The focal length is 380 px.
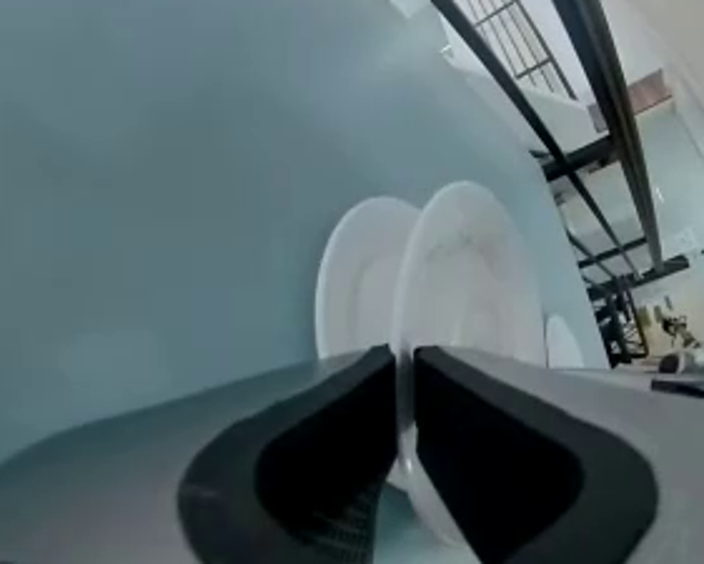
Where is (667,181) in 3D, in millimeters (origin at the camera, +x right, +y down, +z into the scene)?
(4700, -1215, 4444)

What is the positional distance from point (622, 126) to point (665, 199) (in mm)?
5401

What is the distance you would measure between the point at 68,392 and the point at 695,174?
21.826 ft

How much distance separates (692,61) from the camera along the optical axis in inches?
109.27

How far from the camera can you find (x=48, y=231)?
10.8 cm

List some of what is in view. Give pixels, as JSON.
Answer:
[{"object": "plate", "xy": [484, 256]}, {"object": "pale disc", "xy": [352, 279]}]

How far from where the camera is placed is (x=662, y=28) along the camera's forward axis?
295.8cm

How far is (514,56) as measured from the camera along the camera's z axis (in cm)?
453.9

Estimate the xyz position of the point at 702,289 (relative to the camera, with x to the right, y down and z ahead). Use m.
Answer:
(4.792, 0.437, 4.164)

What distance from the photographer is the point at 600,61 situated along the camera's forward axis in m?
0.582

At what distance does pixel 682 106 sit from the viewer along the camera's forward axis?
3.961 m

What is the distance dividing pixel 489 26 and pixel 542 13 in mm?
895

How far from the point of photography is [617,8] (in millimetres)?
3388

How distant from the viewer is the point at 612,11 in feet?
11.321
